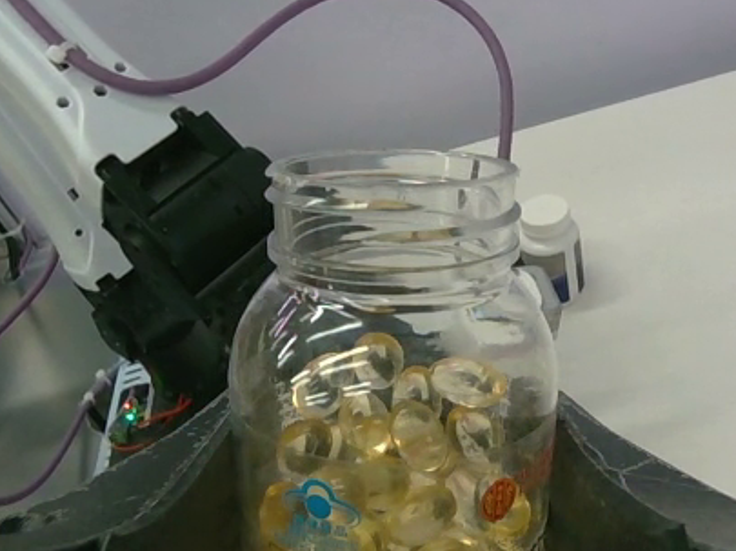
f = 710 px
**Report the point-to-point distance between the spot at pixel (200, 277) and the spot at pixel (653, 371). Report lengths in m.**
0.339

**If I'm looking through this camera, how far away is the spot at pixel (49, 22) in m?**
0.360

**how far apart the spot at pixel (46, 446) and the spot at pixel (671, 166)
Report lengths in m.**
0.634

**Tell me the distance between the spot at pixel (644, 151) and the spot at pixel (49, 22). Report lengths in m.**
0.556

